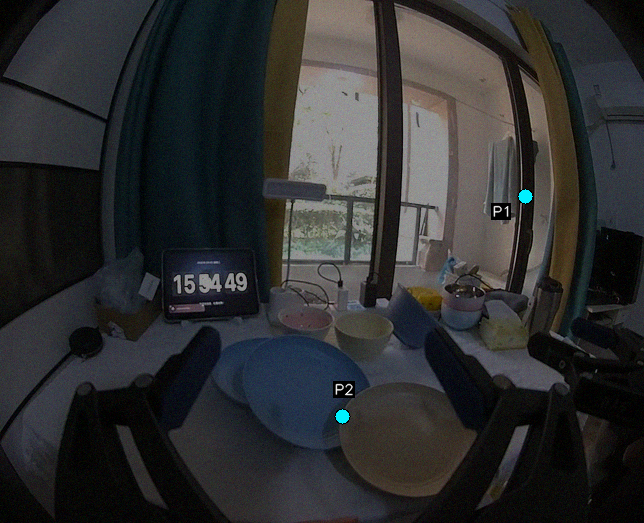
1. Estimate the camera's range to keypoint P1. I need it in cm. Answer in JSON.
{"answer_cm": 88.6}
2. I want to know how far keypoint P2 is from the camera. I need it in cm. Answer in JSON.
{"answer_cm": 26.1}
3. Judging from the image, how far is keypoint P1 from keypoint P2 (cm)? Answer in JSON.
{"answer_cm": 128.4}
